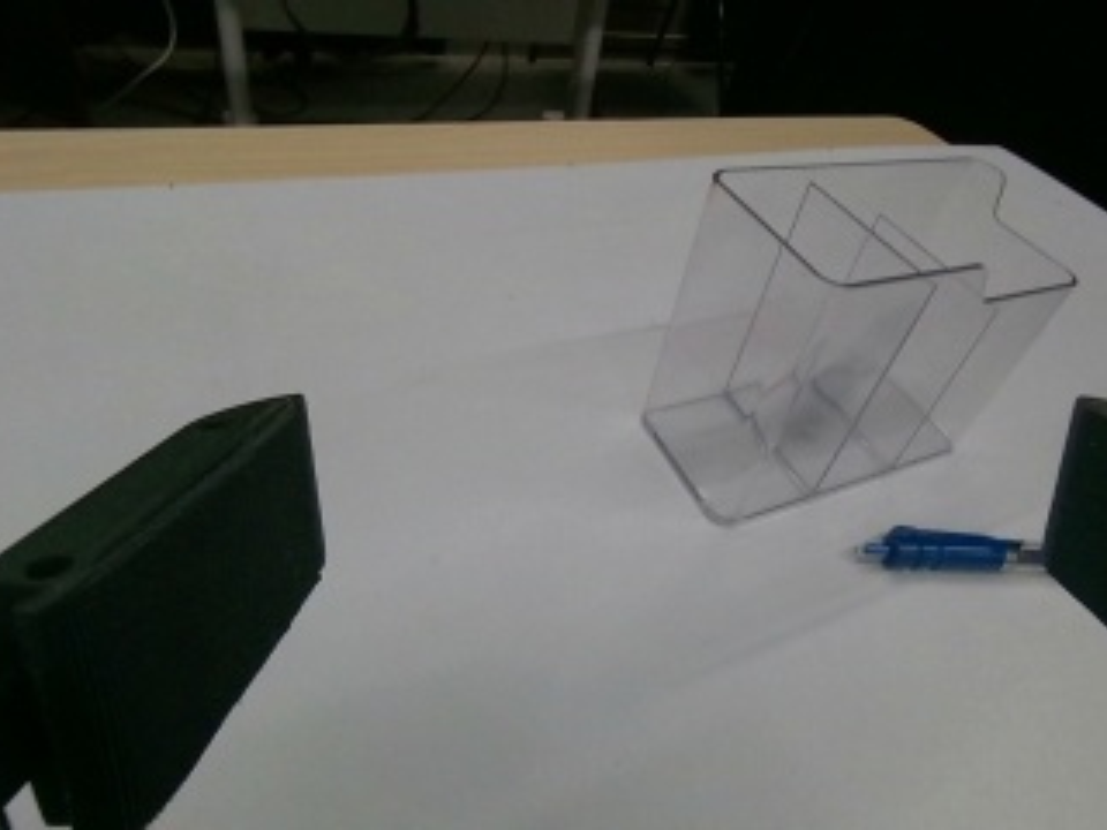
The span of the organizer from edge to edge is fourteen centimetres.
